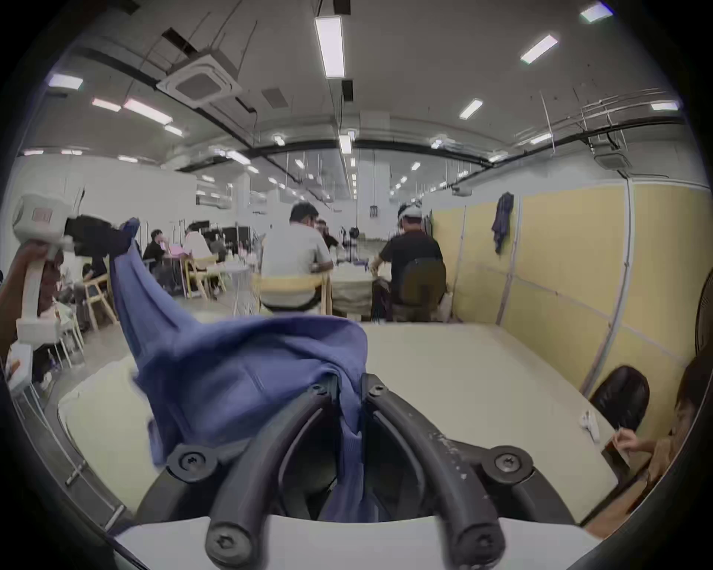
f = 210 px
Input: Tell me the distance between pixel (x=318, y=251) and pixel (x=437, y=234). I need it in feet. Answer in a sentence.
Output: The segment joining pixel (x=318, y=251) and pixel (x=437, y=234) has a length of 7.5 ft.
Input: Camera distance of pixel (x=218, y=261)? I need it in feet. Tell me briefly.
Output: The distance between the lens and pixel (x=218, y=261) is 10.8 ft.
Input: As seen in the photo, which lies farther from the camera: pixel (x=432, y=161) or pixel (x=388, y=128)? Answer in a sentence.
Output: Of pixel (x=432, y=161) and pixel (x=388, y=128), the one with the larger depth is pixel (x=432, y=161).
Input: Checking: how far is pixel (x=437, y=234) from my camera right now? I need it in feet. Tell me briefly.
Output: The depth at pixel (x=437, y=234) is 10.0 ft.
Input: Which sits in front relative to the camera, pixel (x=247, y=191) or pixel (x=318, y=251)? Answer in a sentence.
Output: Looking at pixel (x=247, y=191) and pixel (x=318, y=251), what sits nearer the lens is pixel (x=318, y=251).
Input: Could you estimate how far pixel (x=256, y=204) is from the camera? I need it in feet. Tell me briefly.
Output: The picture puts pixel (x=256, y=204) at a depth of 22.5 ft.
